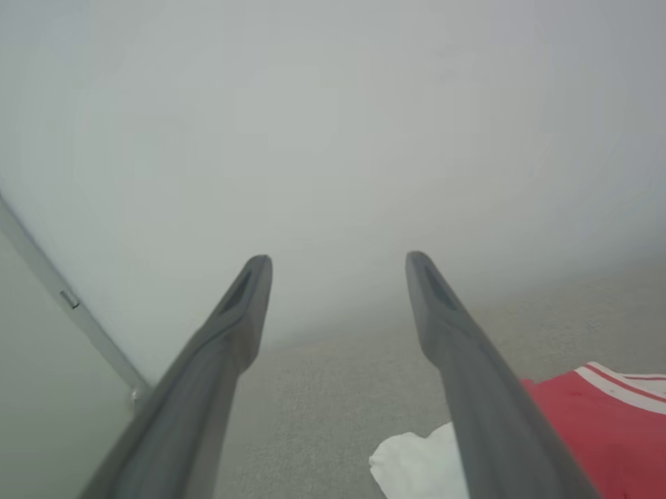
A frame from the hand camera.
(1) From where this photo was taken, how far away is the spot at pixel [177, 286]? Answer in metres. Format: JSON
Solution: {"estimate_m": 0.590}
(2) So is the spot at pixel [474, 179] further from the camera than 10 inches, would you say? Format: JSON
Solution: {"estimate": true}
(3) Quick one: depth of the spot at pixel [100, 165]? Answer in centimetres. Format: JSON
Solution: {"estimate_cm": 50.4}
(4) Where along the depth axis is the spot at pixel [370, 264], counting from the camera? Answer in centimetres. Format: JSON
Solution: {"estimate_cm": 54.2}
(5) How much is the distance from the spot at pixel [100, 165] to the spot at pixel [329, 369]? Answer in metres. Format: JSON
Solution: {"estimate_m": 0.437}
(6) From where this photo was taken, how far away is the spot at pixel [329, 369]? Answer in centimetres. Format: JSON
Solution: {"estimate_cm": 39.7}
